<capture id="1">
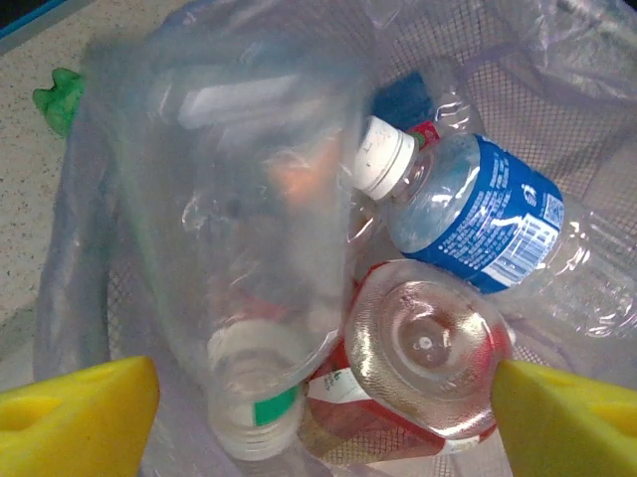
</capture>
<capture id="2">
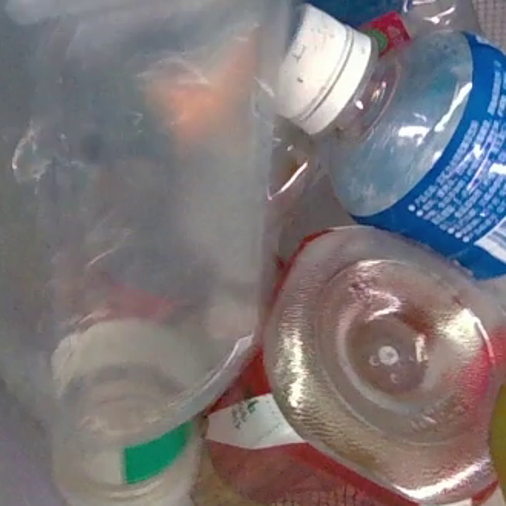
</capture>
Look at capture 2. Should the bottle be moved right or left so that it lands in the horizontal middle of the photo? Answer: left
